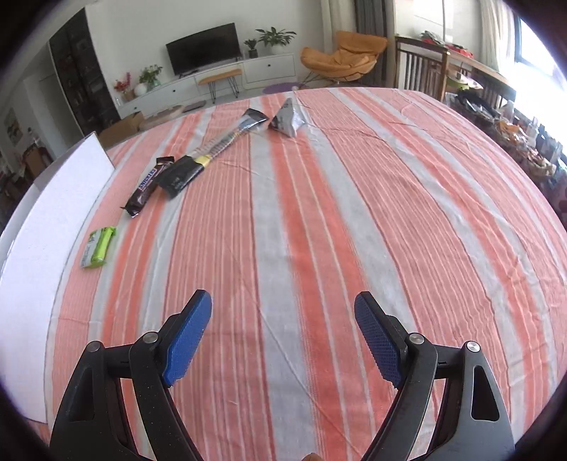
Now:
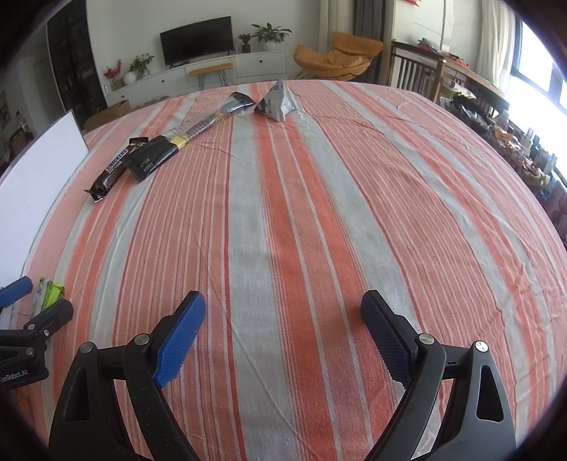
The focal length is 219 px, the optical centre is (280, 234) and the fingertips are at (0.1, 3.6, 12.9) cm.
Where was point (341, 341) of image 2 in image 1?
[345, 323]
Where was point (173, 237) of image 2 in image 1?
[208, 246]
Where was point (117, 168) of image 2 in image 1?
[149, 186]
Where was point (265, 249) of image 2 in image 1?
[285, 252]
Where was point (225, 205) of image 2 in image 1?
[250, 218]
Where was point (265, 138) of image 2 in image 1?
[280, 154]
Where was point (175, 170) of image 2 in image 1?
[203, 187]
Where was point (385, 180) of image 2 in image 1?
[385, 187]
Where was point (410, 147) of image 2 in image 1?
[410, 153]
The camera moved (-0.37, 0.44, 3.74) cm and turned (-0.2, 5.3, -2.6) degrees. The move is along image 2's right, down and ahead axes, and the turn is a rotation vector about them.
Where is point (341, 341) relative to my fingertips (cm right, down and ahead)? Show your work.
In image 1: (345, 323)
Lens distortion: large, but it has little effect on this depth
Corrected for the turn = (345, 323) rotated by (0.2, -5.3, 2.6) degrees = (319, 323)
Parallax in x = 319 - 341 = -22 px
Pixels from centre = 319 - 280 = 39 px
Depth = (focal length · move right - pixels from centre · move ahead) / parallax = (219 · (-0.37) - 39 · 3.74) / (-22) = (-81.03 - 145.86) / (-22) = -226.89 / (-22) = 10.3 cm
Right of the camera ≈ 3.3 cm
Down from the camera ≈ 5.6 cm
From the fingertips = (right, down, depth) - fingertips = (3.3, 5.6, 10.3) - (0.1, 3.6, 12.9) = (3.2, 2.0, -2.6) cm
Would closing now pinch that exact spot? maybe
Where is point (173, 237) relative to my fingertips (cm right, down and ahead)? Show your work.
In image 1: (208, 246)
Lens distortion: too large to triangulate
Estimated depth ≈ 15.0 cm
Right of the camera ≈ -8.0 cm
Down from the camera ≈ 0.2 cm
From the fingertips = (right, down, depth) - fingertips = (-8.0, 0.2, 15.0) - (0.1, 3.6, 12.9) = (-8.1, -3.4, 2.1) cm
Would closing now pinch that exact spot? no
